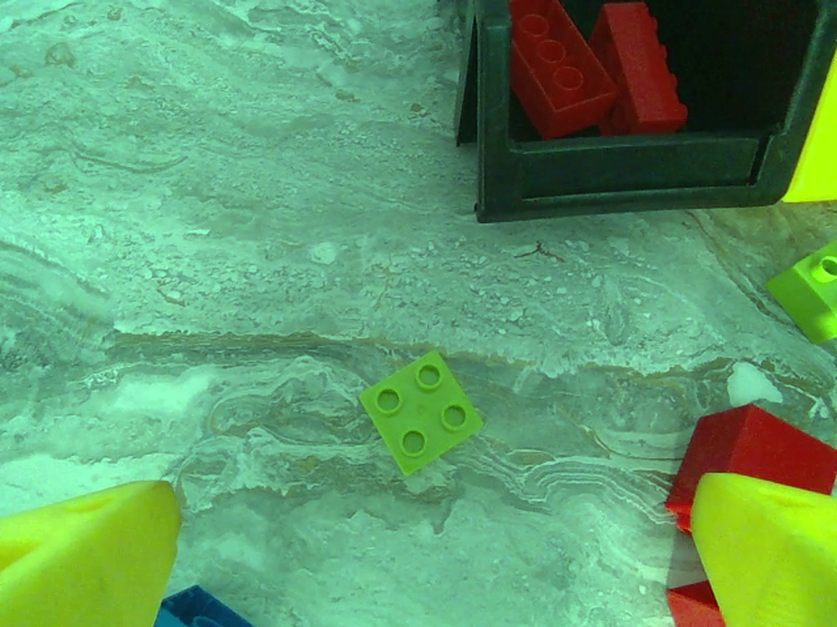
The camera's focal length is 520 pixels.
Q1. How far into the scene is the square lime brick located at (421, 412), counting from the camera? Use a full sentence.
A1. The z-distance from the camera to the square lime brick located at (421, 412) is 17.4 centimetres.

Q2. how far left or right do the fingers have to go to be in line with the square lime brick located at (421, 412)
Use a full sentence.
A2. The lateral shift required before the jaws line up with the square lime brick located at (421, 412) is 0.3 centimetres left.

